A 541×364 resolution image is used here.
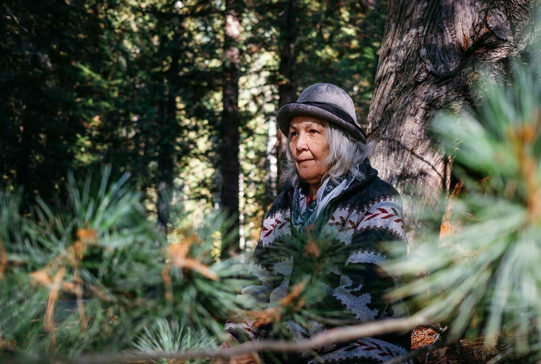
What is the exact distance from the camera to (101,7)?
7.00 meters

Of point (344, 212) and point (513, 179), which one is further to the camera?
point (344, 212)

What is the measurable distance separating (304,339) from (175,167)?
1263 centimetres

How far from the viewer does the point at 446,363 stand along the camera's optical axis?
7.22ft

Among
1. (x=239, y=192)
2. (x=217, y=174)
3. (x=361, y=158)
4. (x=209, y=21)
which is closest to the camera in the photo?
(x=361, y=158)

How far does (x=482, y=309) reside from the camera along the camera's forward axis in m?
0.88

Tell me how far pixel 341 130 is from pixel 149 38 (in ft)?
27.6

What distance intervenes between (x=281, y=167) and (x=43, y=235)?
9.11ft

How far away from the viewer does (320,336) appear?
2.04 feet

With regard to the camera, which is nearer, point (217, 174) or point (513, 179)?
point (513, 179)

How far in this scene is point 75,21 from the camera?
6172 mm

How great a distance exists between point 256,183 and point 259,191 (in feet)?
0.71

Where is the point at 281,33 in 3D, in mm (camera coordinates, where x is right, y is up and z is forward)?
(189, 2651, 7328)

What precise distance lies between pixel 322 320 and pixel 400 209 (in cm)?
117

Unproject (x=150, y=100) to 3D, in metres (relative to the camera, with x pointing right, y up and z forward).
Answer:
(-2.89, 1.95, 9.88)

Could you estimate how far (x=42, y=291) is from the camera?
32.0 inches

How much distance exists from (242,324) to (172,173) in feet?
33.3

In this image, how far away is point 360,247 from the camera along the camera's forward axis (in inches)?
66.1

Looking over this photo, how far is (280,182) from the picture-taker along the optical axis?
283cm

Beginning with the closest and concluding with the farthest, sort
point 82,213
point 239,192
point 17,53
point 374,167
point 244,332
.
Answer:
point 82,213
point 244,332
point 374,167
point 17,53
point 239,192

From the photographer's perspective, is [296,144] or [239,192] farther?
[239,192]

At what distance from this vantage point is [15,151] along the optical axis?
19.6 feet

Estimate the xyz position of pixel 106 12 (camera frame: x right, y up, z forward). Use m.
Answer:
(-2.37, 2.44, 5.93)
